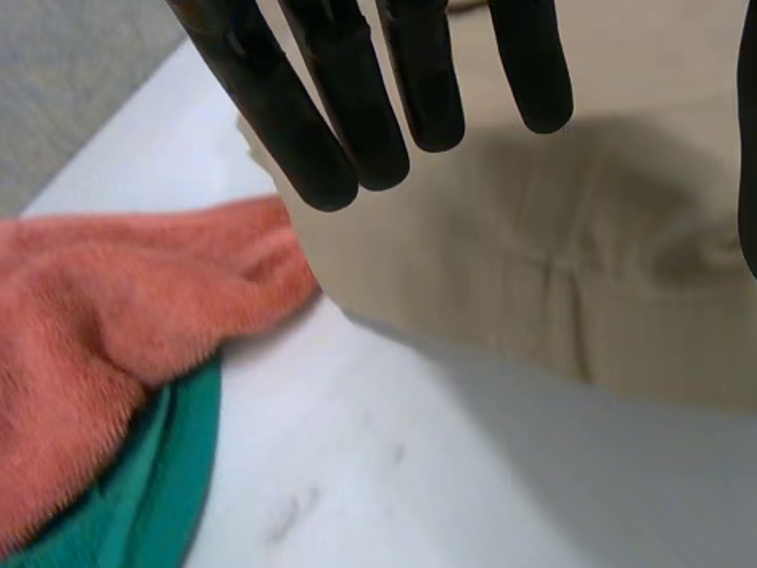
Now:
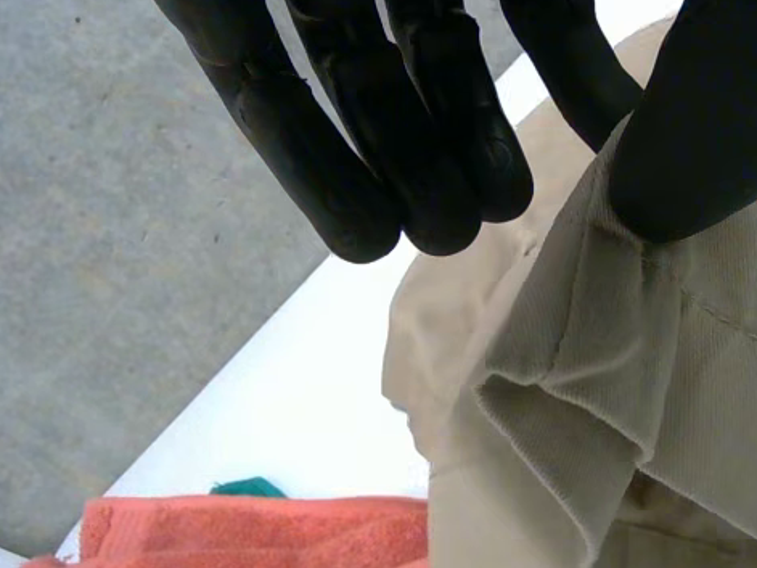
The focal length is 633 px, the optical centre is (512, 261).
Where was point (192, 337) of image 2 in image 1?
[50, 101]
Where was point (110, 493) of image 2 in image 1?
out of view
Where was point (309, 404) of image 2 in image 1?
[185, 150]
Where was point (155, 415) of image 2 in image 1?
[18, 188]
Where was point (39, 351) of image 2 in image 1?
out of view
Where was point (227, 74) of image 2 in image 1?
on the gripper
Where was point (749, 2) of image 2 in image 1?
on the gripper
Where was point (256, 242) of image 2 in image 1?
out of view
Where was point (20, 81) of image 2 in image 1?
out of view
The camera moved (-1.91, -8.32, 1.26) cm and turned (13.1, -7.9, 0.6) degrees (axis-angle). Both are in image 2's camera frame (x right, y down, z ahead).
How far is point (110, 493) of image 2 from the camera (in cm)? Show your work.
In image 1: out of view, so can't triangulate
Depth ≈ 64.4 cm
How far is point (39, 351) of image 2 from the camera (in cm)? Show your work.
In image 1: out of view, so can't triangulate
Depth ≈ 59.5 cm
